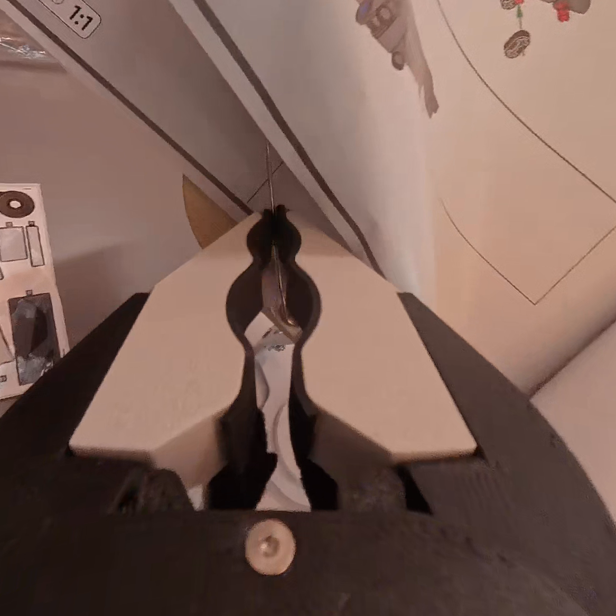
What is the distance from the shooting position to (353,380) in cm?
7.8

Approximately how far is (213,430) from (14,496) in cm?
2.8

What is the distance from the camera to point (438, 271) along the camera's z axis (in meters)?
0.14

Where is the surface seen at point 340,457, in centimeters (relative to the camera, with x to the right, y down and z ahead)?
(0.5, 2.4, 7.5)

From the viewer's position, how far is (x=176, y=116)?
127 mm

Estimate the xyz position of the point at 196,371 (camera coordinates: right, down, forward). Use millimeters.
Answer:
(-20, 11, 77)

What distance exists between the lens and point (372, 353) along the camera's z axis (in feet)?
0.27

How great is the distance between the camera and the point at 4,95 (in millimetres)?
299

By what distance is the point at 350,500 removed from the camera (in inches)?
3.08

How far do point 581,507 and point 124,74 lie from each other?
5.89 inches

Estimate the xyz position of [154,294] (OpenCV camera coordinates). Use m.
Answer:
(-0.034, -0.004, 0.092)

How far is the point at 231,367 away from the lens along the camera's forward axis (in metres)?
0.08

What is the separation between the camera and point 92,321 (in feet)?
0.92

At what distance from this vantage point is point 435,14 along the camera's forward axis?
0.403ft
